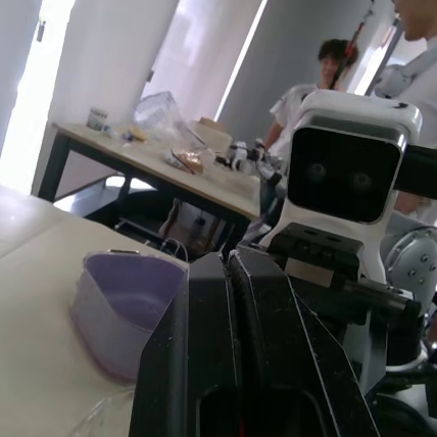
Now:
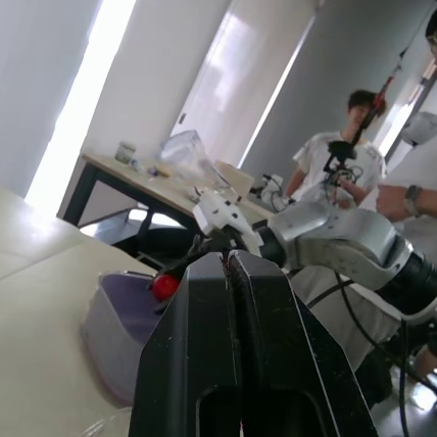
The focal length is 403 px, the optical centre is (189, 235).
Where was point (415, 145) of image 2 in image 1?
[388, 98]
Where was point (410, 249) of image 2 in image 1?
moved
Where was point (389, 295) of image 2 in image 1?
moved
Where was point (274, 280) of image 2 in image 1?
on the gripper
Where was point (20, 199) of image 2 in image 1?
out of view
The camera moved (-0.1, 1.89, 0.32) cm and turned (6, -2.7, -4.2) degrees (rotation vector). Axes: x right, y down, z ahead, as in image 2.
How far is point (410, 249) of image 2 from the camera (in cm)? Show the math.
Match in image 1: it moved, so can't triangulate
Depth ~ 37.4 cm
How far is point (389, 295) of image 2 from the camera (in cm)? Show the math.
Match in image 1: it moved, so can't triangulate
Depth ~ 38.7 cm
